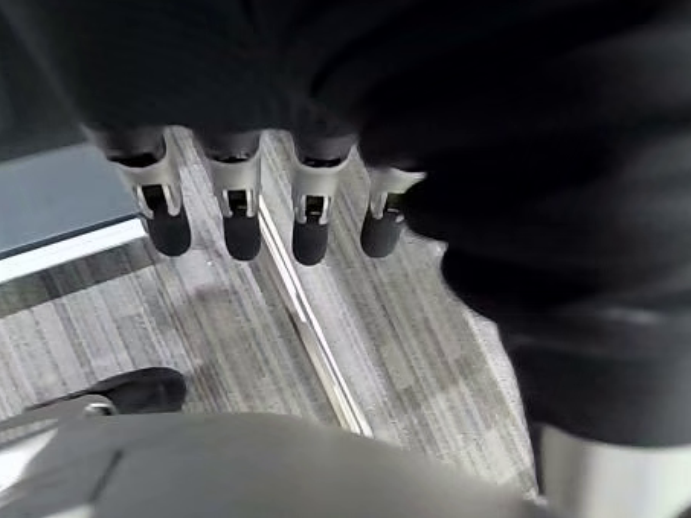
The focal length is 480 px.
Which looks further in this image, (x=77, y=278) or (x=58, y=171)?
(x=77, y=278)

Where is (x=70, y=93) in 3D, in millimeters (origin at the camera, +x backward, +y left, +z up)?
(-92, 52, 31)

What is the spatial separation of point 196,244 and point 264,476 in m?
0.560

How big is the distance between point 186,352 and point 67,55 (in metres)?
0.521

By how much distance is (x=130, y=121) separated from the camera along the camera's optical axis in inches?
3.88

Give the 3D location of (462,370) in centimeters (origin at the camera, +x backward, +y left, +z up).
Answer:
(-70.6, -17.3, -16.7)

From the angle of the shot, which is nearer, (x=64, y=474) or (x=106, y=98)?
(x=106, y=98)

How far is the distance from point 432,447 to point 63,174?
55.4 cm

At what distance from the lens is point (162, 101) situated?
0.092 metres

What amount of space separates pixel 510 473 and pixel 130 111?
2.438 feet

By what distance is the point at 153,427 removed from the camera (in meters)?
0.135

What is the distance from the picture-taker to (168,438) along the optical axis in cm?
11.5

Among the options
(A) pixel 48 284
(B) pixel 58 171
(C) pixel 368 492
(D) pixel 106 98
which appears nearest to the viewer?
(C) pixel 368 492

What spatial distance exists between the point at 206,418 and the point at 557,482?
0.093 meters

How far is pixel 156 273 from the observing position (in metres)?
0.574

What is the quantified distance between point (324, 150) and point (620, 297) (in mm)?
107

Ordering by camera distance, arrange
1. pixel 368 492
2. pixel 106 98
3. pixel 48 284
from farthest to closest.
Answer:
pixel 48 284 > pixel 106 98 > pixel 368 492

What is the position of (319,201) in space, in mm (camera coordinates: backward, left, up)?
(-180, 10, 21)

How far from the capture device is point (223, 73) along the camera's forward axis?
85 millimetres

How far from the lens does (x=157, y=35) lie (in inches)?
3.11

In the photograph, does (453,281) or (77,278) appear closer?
(453,281)

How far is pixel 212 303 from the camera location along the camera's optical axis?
0.590 m

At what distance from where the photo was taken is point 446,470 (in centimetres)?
7.3
